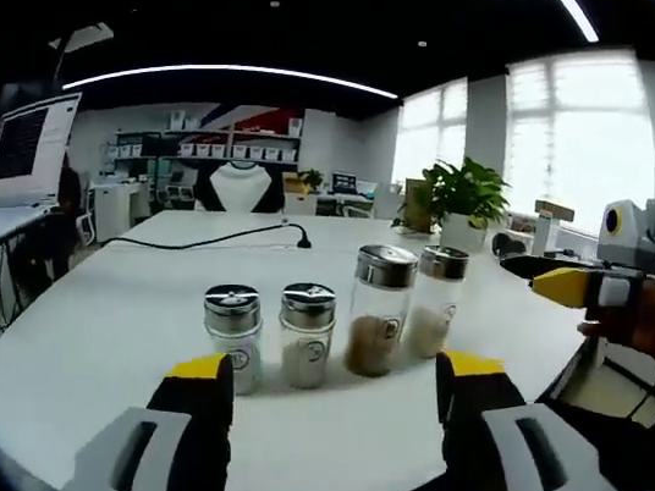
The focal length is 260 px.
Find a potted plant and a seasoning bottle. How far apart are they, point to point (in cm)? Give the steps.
Potted plant: pixel (463, 197), depth ≈ 87.4 cm
Seasoning bottle: pixel (384, 266), depth ≈ 19.9 cm
Gap in the image plane ≈ 48.2 cm
Depth gap = 87.4 − 19.9 = 67.5 cm
Straight-line distance = √(gap in the image plane² + depth gap²) = √(48.2² + 67.5²) = 82.9 cm
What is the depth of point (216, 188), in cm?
113.4
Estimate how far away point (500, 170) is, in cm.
221.0
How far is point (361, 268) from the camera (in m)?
0.211
